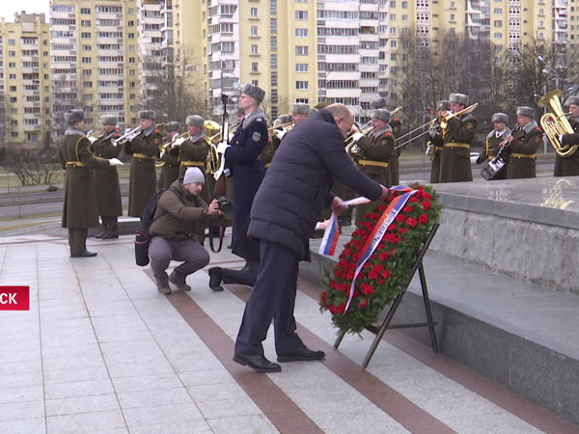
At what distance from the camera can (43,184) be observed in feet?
189

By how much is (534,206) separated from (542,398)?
2521mm

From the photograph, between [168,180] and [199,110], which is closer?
[168,180]

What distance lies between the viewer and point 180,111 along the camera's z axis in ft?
241

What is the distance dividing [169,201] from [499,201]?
3.58 m

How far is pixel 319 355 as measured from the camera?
271 inches

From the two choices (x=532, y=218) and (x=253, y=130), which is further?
(x=253, y=130)

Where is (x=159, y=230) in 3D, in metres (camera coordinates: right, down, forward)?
(-1.41, 0.14, 9.95)

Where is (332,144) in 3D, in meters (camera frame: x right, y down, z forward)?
(0.30, -0.51, 6.33)

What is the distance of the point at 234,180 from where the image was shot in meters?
9.58

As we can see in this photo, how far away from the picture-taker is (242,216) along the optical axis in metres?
9.38

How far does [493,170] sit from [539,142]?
0.83 meters

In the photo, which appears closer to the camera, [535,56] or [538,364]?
[538,364]

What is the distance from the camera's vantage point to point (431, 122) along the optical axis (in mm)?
15991

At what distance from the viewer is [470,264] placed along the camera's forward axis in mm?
8796

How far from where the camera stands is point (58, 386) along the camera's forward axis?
21.0 feet

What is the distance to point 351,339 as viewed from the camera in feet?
24.6

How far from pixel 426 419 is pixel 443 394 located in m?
0.51

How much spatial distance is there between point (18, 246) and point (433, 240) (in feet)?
27.4

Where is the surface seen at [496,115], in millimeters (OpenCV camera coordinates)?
(3476, -1710, 15240)

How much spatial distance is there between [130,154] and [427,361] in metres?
10.2

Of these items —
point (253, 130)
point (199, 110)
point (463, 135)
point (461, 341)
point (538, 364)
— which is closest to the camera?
point (538, 364)

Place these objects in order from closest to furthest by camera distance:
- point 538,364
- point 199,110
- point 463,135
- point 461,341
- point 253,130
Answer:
1. point 538,364
2. point 461,341
3. point 253,130
4. point 463,135
5. point 199,110
